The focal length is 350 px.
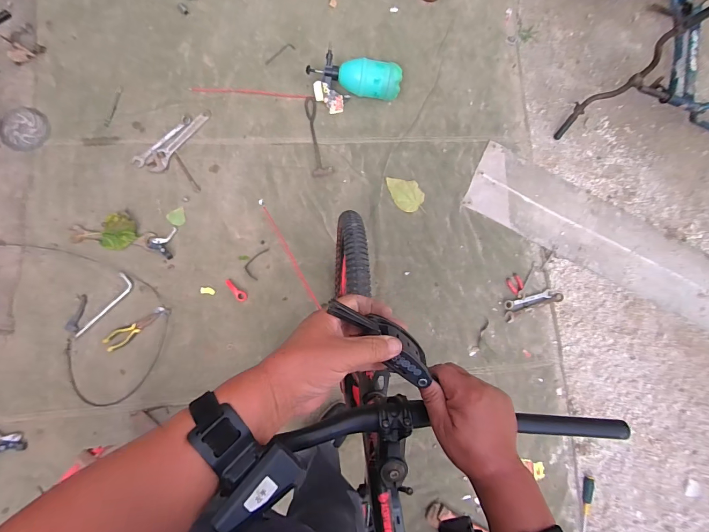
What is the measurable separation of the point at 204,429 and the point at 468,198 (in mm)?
1323

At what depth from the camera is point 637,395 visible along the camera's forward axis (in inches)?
47.59

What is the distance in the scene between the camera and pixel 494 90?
4.513ft

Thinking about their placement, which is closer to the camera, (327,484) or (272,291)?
(327,484)

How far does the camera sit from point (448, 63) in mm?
1382

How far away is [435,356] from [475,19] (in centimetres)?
132.7

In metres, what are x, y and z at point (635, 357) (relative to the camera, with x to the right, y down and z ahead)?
(0.985, 0.321, 1.222)

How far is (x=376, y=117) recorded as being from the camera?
4.331ft

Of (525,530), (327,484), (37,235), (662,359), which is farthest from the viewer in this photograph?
(662,359)

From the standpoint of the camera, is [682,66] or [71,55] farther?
[682,66]

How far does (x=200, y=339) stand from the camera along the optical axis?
115.9 cm

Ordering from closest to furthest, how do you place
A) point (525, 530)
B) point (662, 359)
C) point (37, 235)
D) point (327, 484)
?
point (525, 530) < point (327, 484) < point (37, 235) < point (662, 359)

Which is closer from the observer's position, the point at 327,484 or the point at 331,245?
the point at 327,484

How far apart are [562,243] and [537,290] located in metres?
0.25

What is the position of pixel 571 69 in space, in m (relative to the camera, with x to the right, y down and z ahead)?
(0.896, -0.807, 1.435)

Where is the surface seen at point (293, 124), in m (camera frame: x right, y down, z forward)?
(-0.216, -0.500, 1.234)

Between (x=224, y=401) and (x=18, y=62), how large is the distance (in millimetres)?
1527

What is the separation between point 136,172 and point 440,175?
1.06 m

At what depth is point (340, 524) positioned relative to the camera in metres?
0.62

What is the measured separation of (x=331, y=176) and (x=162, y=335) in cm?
78.4

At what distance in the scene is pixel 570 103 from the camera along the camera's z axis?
1418 mm

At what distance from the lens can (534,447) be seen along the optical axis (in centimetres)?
119.8

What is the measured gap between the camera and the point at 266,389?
0.949 ft
